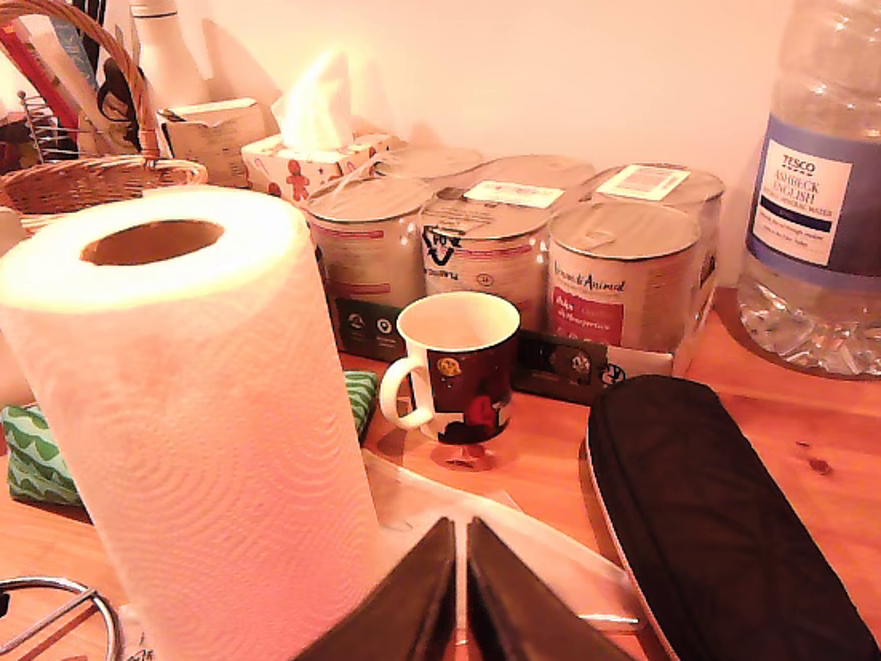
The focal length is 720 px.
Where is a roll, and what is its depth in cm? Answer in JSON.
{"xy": [167, 327], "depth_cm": 22.5}
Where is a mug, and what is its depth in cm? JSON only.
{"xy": [458, 364], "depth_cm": 46.1}
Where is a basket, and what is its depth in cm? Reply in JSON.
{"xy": [42, 192], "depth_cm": 70.0}
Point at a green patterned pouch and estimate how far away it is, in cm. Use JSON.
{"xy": [39, 472], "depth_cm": 44.5}
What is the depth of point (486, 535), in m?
0.119
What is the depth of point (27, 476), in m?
0.453
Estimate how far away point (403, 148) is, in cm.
68.6
